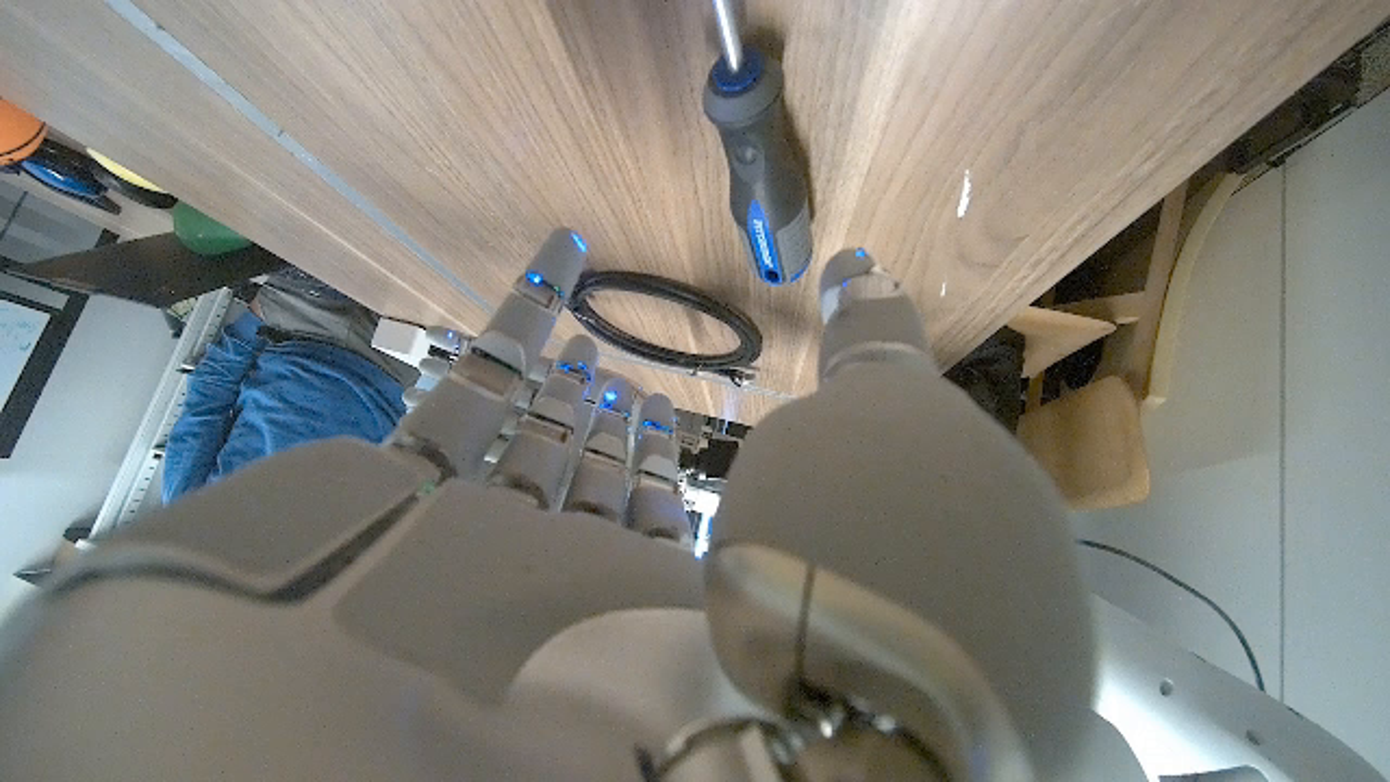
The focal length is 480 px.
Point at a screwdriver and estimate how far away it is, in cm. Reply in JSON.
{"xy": [769, 205], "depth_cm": 19.7}
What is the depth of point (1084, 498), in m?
1.085
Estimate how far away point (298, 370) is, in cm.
123.2
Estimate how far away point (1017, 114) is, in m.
0.166
